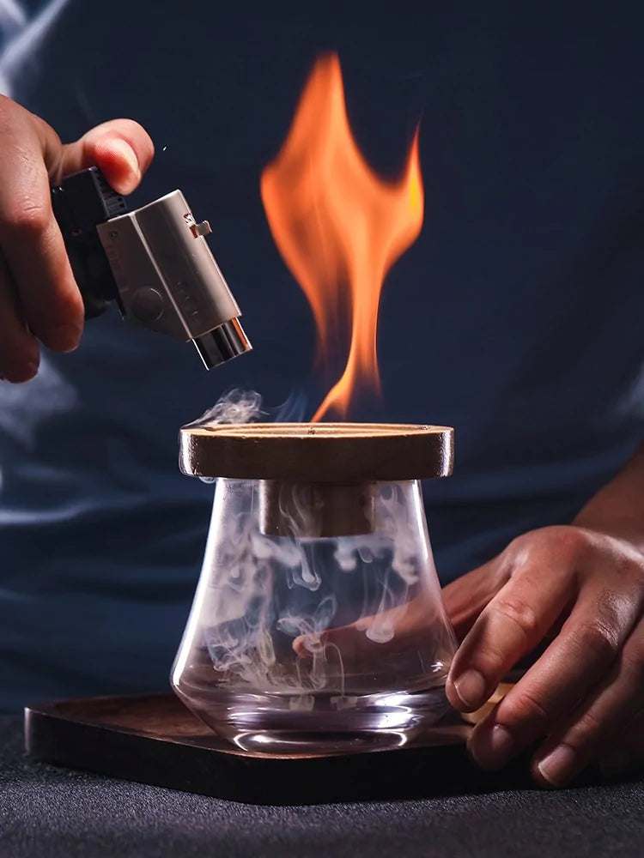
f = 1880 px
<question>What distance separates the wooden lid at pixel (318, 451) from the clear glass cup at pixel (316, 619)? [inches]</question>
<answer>Close to 2.2 inches.</answer>
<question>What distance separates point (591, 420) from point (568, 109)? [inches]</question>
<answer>Close to 5.8 inches.</answer>
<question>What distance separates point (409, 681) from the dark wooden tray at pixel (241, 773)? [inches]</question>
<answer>Close to 2.5 inches.</answer>
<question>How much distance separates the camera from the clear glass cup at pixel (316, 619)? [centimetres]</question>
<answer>Its depth is about 62.1 centimetres.</answer>
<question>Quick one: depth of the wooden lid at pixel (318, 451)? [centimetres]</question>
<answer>Close to 61.2 centimetres.</answer>
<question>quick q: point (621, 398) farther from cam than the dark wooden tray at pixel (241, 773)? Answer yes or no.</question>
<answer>Yes.</answer>
